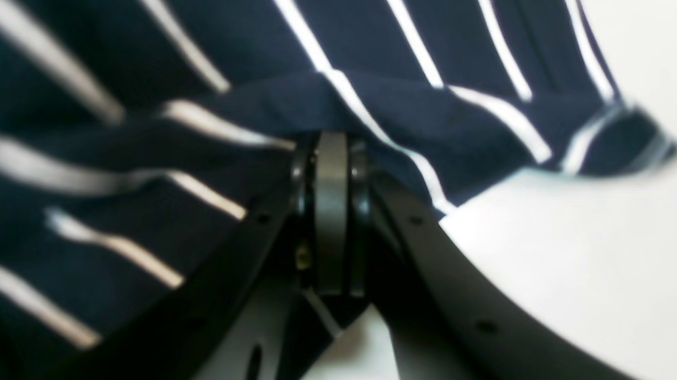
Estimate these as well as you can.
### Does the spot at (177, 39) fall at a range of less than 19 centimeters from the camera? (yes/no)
Yes.

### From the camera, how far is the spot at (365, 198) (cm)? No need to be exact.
Approximately 9 centimeters.

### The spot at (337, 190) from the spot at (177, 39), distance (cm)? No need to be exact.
Approximately 7 centimeters.

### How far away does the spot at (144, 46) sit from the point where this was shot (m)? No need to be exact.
Approximately 0.11 meters.

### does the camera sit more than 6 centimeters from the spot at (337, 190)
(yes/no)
Yes.

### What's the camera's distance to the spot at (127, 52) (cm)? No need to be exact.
Approximately 11 centimeters.

